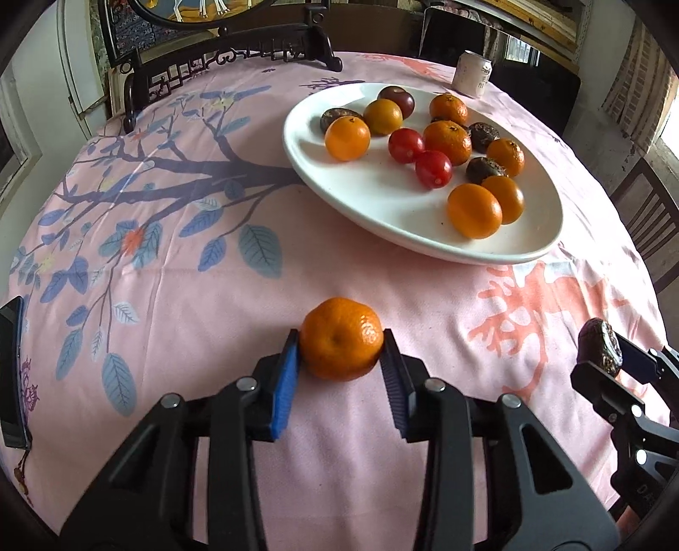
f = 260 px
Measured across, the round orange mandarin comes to four centimetres.
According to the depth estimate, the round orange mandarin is eleven centimetres from the camera.
